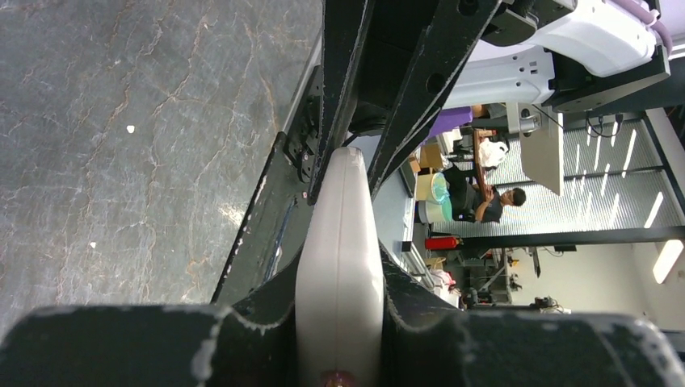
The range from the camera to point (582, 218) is 405.3 cm.
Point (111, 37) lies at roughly 28.0 cm from the camera.
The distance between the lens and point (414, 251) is 91.1 cm.
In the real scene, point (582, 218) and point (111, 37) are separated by 480.4 cm, point to point.
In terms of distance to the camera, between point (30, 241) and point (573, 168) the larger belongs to point (573, 168).
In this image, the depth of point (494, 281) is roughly 456.9 cm.
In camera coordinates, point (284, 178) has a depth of 47.3 cm.
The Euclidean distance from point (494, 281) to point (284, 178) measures 471.9 cm.
